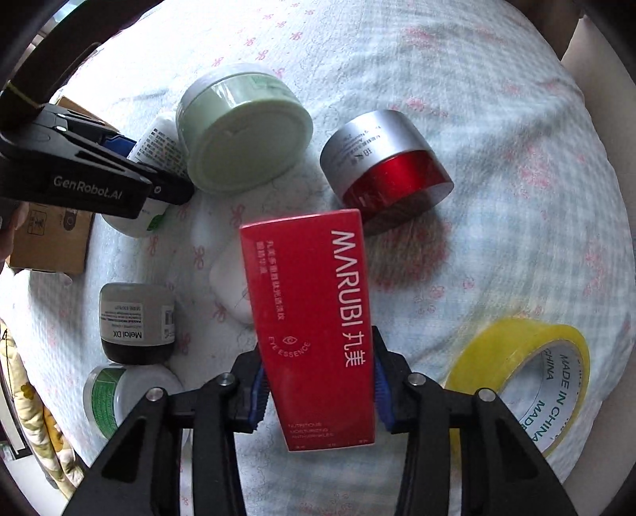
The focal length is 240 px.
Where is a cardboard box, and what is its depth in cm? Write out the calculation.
Pixel: (305, 271)
Edge pixels: (258, 341), (370, 325)
Size in the image = √((370 - 258)² + (341 - 325)²) = 113 px
Actual size ≈ 3.9 cm
Distance = focal length × actual size / size in the image = 240 × 3.9 / 113 = 8.3 cm
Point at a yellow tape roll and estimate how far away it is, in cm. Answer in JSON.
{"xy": [511, 343], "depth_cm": 8.3}
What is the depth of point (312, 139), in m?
0.134
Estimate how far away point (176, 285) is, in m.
0.146
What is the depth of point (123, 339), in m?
0.099
